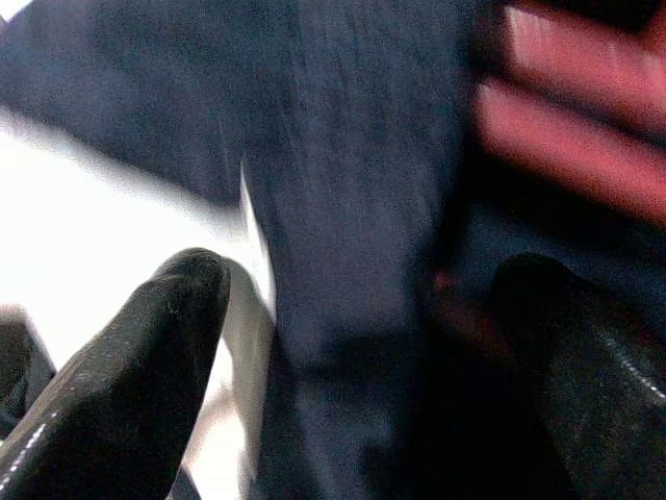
(1) Can you see whether the surface at (389, 305) or the surface at (587, 305) is farther from the camera?
a) the surface at (587, 305)
b) the surface at (389, 305)
Solution: b)
(2) From this vantage point, how far off is the surface at (160, 283)?
a) 3 in
b) 4 in
c) 2 in
Solution: a)
(3) Figure out whether the surface at (179, 438) or the surface at (375, 393) is nearer the camera.
a) the surface at (179, 438)
b) the surface at (375, 393)
Solution: a)
(4) What's the as-the-crow-flies distance from the surface at (587, 305) to the surface at (160, 283)?
a) 2 in
b) 3 in
Solution: b)
(5) Does the surface at (278, 322) appear closer to the camera than the surface at (618, 475) in this picture?
a) No
b) Yes
Solution: a)
(6) Can you measure the surface at (179, 438) to the surface at (618, 475)?
Solution: 3 in.
